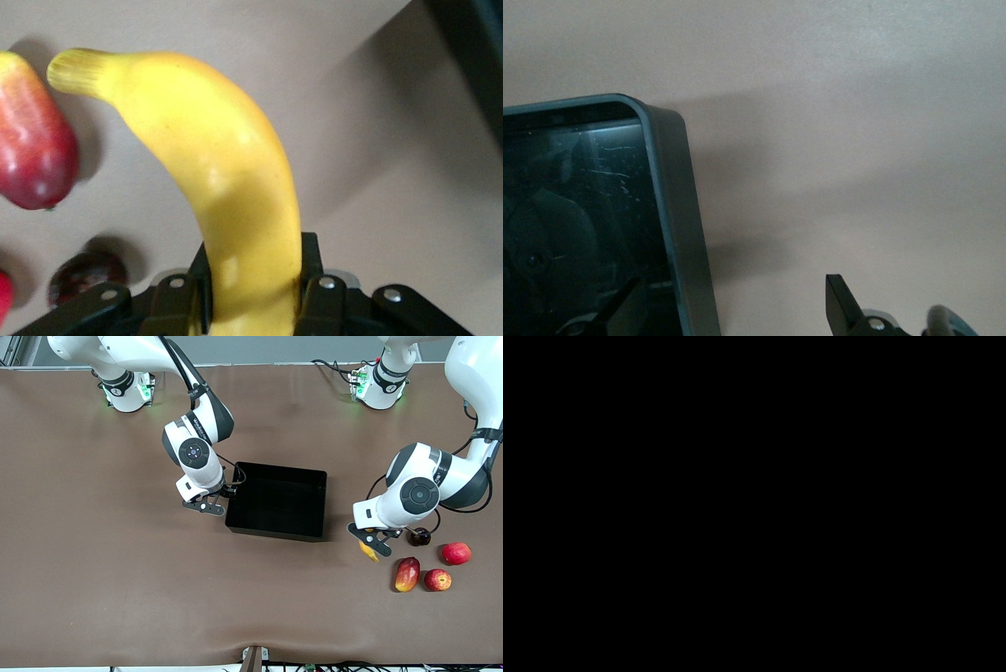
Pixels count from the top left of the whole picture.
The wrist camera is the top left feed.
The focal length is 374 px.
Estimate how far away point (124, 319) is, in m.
0.107
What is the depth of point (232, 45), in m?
0.285
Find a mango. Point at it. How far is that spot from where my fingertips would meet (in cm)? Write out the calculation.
Where the fingertips would meet: at (260, 265), depth ~ 16.4 cm
Mango: at (21, 130), depth ~ 25.8 cm
Forward = object depth - fingertip depth = 25.8 - 16.4 = 9.4 cm
Right of the fingertips ~ -17.3 cm
Down from the fingertips ~ -5.8 cm
Distance = sqrt(forward**2 + right**2 + down**2) = sqrt(9.4**2 + (-17.3)**2 + (-5.8)**2) = 20.5 cm
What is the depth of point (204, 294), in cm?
12.5
